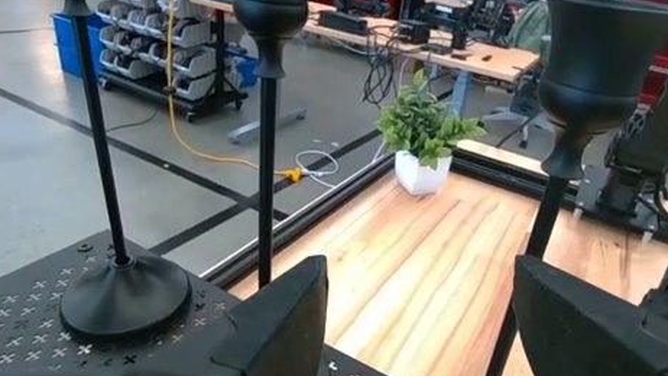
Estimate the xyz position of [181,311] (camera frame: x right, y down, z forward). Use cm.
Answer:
(-8.9, 7.3, 28.4)

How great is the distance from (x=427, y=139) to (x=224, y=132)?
2.507m

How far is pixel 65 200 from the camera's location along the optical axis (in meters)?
2.189

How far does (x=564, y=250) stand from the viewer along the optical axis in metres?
0.634

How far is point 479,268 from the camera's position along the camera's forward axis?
0.582 m

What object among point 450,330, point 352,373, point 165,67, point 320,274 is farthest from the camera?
point 165,67

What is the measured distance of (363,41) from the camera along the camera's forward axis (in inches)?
87.50

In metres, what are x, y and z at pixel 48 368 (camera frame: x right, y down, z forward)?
(-0.143, 0.091, 0.248)

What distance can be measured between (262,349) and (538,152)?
3.327 meters

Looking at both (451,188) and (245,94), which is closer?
(451,188)

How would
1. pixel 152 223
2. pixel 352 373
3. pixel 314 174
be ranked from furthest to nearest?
1. pixel 314 174
2. pixel 152 223
3. pixel 352 373

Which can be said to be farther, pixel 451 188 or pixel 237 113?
pixel 237 113

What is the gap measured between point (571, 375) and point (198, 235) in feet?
6.787

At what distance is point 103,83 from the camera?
11.259 ft

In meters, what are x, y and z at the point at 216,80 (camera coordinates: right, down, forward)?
(-0.753, -0.696, 3.132)

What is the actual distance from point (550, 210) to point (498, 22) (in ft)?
7.881

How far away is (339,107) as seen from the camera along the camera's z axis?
3.663 metres

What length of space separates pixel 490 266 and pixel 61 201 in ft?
6.933

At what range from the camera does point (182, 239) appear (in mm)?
2014

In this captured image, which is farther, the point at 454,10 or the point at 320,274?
the point at 454,10

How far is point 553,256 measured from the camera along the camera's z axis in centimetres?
61.6

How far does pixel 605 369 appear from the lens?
65 mm

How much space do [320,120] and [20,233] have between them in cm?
193.3
